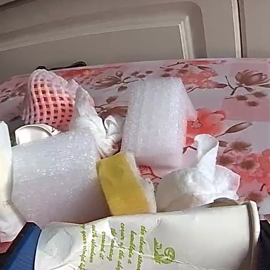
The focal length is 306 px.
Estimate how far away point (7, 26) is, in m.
0.587
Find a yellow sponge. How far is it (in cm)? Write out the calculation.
Position in the image: (124, 187)
Edges: (103, 193), (146, 179)
Size in the image = √((146 - 103)² + (193 - 179)²) = 45 px
Real size ≈ 3.0 cm
Depth = focal length × real size / size in the image = 306 × 3.0 / 45 = 20.4 cm
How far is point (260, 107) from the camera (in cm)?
33.4
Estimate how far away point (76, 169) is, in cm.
21.2
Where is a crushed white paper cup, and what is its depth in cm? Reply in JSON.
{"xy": [147, 266], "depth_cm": 10.7}
